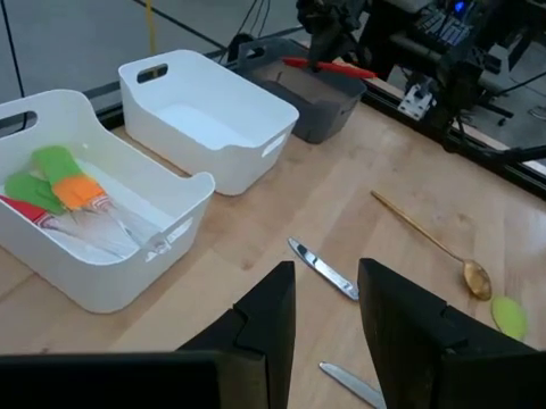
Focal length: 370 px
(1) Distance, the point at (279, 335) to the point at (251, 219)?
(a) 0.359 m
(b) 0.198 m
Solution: (a) 0.359 m
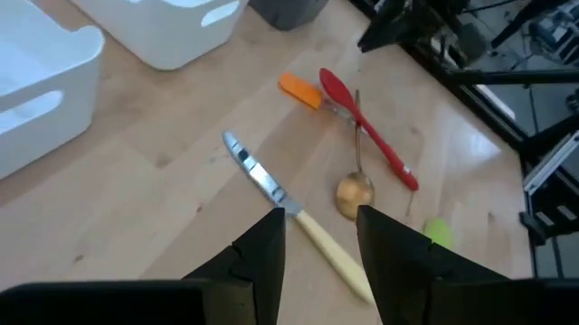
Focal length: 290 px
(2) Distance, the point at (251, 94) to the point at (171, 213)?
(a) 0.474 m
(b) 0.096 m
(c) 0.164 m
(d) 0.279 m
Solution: (c) 0.164 m
